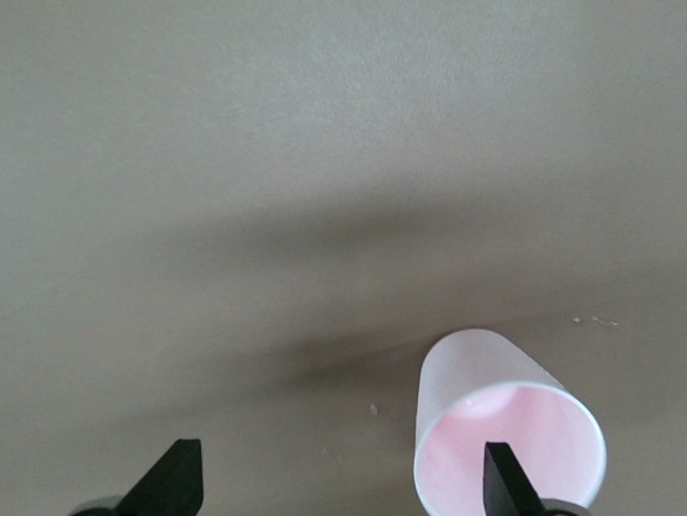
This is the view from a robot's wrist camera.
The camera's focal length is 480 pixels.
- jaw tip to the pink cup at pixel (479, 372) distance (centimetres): 7.1
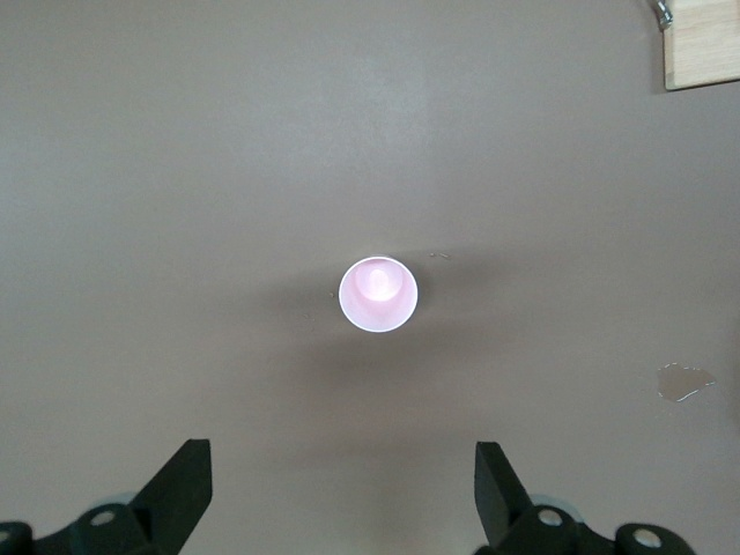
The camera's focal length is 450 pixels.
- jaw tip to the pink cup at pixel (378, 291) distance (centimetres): 36.0
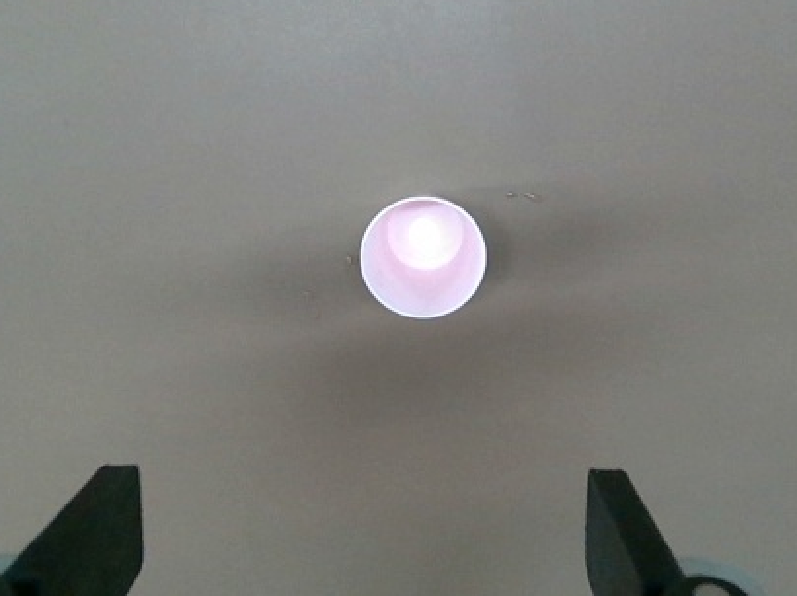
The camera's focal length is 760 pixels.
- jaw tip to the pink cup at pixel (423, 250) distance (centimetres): 37.8
